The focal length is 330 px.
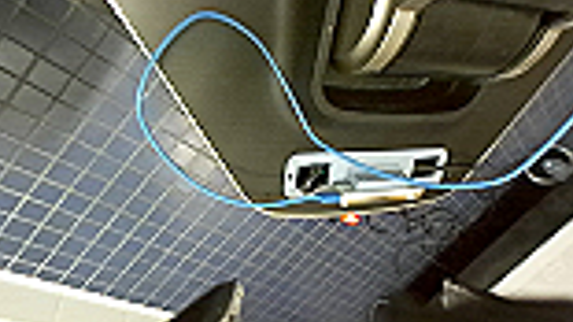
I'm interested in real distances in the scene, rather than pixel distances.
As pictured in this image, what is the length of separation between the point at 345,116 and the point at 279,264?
67.9 cm

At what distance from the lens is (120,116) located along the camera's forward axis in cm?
59.8

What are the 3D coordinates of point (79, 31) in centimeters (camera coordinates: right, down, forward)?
(-32.6, -20.4, 51.7)

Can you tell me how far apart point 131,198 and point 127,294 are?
0.276 meters

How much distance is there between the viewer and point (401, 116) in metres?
0.353

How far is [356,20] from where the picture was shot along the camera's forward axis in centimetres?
26.0

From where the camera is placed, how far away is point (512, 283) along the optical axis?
2.978 feet

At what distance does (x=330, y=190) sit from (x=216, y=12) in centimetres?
21.9

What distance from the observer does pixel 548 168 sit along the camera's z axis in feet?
3.383

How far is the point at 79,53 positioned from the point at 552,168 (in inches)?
50.15

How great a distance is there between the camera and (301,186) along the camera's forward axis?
0.372 meters

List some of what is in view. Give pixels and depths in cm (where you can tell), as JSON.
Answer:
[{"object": "blue cable", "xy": [201, 186]}, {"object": "dark blue floor tiles", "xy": [60, 186], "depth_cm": 62.0}]

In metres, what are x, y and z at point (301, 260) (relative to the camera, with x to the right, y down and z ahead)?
(0.042, 0.284, 0.938)

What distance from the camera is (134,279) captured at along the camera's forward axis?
77.1cm

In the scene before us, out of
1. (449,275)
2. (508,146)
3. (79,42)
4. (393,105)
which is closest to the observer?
(393,105)

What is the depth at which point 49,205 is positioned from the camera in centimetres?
62.7

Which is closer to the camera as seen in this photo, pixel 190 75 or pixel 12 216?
pixel 190 75
